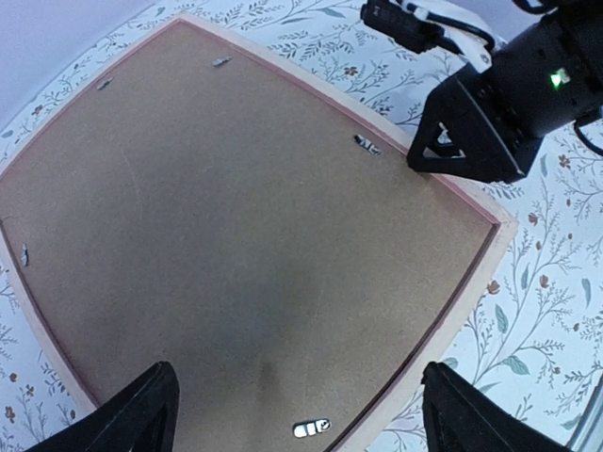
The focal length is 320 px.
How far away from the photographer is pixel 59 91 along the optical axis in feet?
1.028

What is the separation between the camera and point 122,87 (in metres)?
0.284

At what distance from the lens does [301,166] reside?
24.2 centimetres

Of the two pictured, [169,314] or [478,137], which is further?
[169,314]

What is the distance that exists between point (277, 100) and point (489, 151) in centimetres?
18.2

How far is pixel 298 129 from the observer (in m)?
0.255

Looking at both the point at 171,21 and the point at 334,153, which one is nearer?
the point at 334,153

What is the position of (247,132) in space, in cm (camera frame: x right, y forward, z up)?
(-4.2, 25.5, 7.3)

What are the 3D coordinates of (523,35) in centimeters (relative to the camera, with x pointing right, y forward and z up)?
(11.9, 12.1, 9.9)

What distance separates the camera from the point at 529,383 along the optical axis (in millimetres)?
186

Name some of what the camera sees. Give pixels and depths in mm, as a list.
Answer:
- board (236, 234): 223 mm

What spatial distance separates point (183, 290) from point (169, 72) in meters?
0.220

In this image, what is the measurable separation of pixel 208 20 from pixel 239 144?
0.656 ft

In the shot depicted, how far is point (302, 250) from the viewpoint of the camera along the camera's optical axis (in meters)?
0.218

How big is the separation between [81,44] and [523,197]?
582mm

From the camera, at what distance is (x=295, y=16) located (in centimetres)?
33.7

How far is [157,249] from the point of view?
22.1 centimetres
